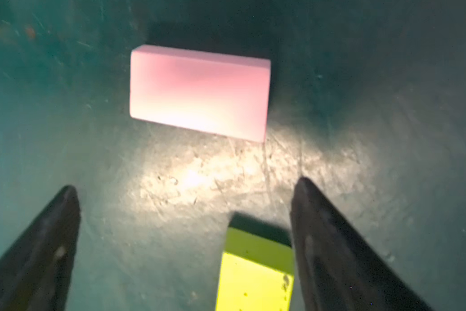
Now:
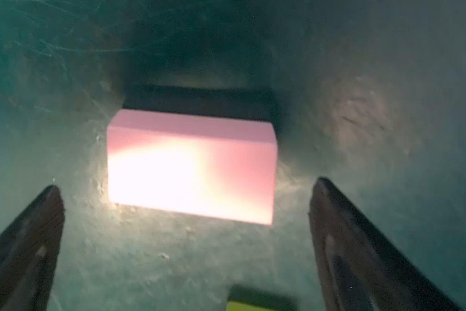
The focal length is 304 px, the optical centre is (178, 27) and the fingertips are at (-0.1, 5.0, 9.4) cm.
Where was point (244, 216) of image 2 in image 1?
[240, 134]
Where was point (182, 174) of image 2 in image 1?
[189, 95]
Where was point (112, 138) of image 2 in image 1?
[134, 61]
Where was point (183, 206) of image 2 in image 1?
[189, 123]
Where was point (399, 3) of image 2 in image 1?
out of view
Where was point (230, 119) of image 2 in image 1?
[234, 55]
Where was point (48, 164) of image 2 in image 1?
[84, 91]
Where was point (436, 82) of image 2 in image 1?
[421, 25]
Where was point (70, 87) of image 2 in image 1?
[105, 26]
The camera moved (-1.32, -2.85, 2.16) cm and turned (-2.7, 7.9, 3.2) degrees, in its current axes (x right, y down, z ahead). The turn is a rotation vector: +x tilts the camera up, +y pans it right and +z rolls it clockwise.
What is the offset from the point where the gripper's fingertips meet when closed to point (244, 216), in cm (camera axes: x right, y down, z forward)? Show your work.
Match in image 1: (240, 134)
Lens distortion: small
Without the rotation = (240, 134) rotated by (2.7, -7.9, -3.2) degrees = (202, 114)
Shift in y = 114 - 216 = -102 px
Pixels from centre = 114 - 27 = 87 px
Depth = (focal length · move down - pixels from centre · move ahead) / shift = (304 · (-2.85) - 87 · 2.16) / (-102) = (-866.4 - 187.92) / (-102) = -1054.32 / (-102) = 10.3 cm
Right of the camera ≈ 2.3 cm
Down from the camera ≈ 6.0 cm
Offset = (right, down, depth) - fingertips = (2.3, 6.0, 10.3) - (-0.1, 5.0, 9.4) = (2.4, 1.0, 0.9) cm
Would closing now pinch that exact spot? maybe
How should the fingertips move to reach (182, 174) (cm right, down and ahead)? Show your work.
Match in image 1: (189, 95)
Lens distortion: small
Without the rotation = (189, 95) rotated by (2.7, -7.9, -3.2) degrees = (150, 81)
Shift in y = 81 - 174 = -93 px
Pixels from centre = 81 - 27 = 54 px
Depth = (focal length · move down - pixels from centre · move ahead) / shift = (304 · (-2.85) - 54 · 2.16) / (-93) = (-866.4 - 116.64) / (-93) = -983.04 / (-93) = 10.6 cm
Right of the camera ≈ 0.1 cm
Down from the camera ≈ 4.8 cm
Offset = (right, down, depth) - fingertips = (0.1, 4.8, 10.6) - (-0.1, 5.0, 9.4) = (0.2, -0.2, 1.2) cm
Would closing now pinch that exact spot? maybe
